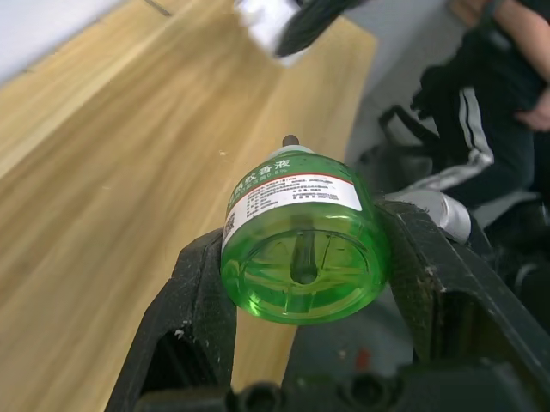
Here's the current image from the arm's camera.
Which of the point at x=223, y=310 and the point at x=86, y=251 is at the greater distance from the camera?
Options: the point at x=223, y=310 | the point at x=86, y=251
the point at x=86, y=251
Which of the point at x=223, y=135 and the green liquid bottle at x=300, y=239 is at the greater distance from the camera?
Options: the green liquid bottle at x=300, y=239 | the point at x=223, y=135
the point at x=223, y=135
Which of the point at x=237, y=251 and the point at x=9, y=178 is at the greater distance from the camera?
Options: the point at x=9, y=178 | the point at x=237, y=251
the point at x=9, y=178
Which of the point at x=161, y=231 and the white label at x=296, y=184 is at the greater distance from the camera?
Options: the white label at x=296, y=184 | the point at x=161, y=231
the point at x=161, y=231
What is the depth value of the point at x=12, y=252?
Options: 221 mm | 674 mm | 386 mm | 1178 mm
221 mm
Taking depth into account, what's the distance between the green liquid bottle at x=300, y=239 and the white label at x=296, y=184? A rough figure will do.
14 mm.
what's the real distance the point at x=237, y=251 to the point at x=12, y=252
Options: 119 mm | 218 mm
218 mm
